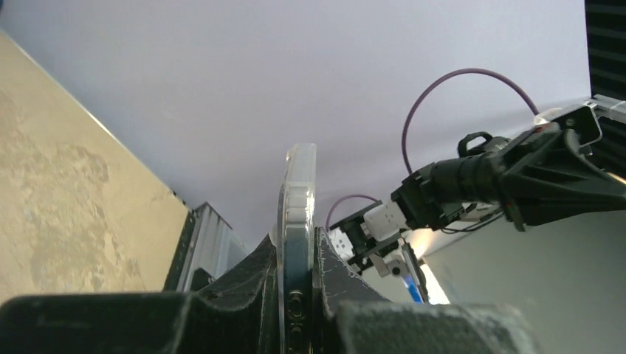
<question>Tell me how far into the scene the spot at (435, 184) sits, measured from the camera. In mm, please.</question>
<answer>The depth is 399mm.</answer>
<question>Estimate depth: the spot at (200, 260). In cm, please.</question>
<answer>The depth is 62.3cm.</answer>
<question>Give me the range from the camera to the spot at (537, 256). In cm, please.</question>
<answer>Its depth is about 262.5cm.</answer>
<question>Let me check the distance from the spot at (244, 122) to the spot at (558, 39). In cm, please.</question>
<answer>That's roughly 71.2cm.</answer>
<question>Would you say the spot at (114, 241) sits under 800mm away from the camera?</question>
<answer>yes</answer>
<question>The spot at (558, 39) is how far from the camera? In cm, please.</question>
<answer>69.1cm, roughly.</answer>
